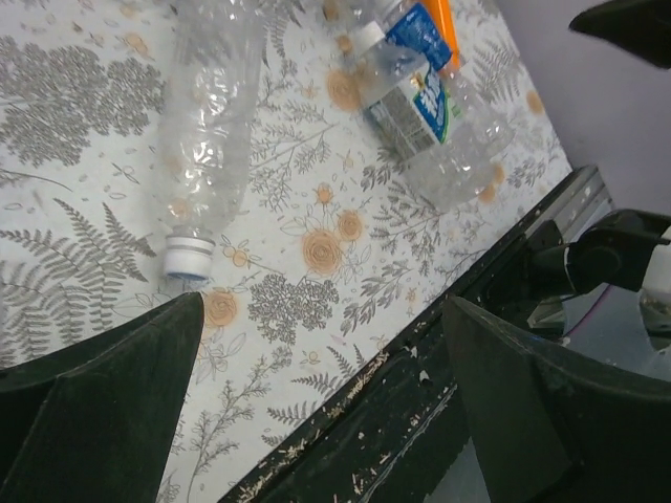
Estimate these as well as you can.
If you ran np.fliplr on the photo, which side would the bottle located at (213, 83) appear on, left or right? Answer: Right.
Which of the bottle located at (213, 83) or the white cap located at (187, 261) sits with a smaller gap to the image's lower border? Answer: The white cap.
